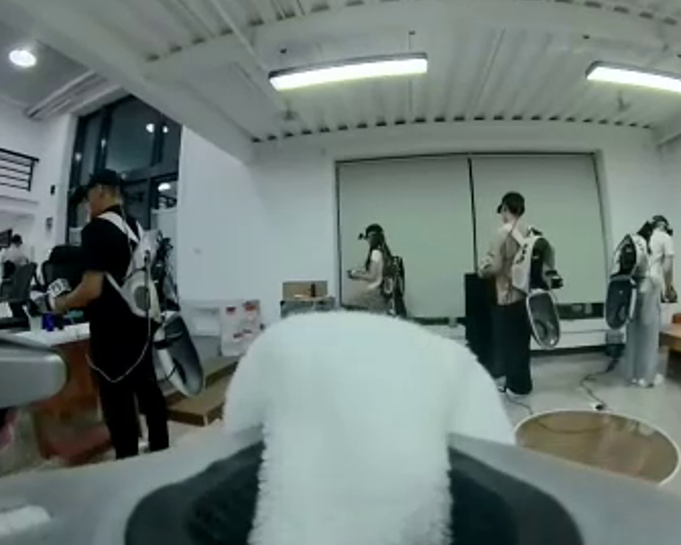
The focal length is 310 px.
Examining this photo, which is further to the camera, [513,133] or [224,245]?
[224,245]

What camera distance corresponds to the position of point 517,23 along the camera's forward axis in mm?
1558

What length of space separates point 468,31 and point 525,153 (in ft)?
7.005

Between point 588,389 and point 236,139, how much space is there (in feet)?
15.444

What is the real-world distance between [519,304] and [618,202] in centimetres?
242.2

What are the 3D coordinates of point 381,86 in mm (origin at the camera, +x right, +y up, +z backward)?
(396, 1865, -2803)

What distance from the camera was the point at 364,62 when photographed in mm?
1958

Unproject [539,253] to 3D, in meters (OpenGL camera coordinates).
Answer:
(1.643, 0.161, -2.273)

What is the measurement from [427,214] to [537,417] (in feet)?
10.026

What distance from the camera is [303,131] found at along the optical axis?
3.789 meters

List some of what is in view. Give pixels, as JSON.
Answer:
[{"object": "white towel", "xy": [350, 436]}]

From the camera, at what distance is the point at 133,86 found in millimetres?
2069

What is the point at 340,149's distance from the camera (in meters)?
3.852

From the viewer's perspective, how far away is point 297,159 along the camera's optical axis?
3.979 m

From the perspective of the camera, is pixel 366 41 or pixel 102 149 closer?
pixel 366 41

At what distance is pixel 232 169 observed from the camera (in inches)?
164.90

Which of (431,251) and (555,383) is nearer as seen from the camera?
(555,383)

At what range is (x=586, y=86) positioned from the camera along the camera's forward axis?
2.361 m
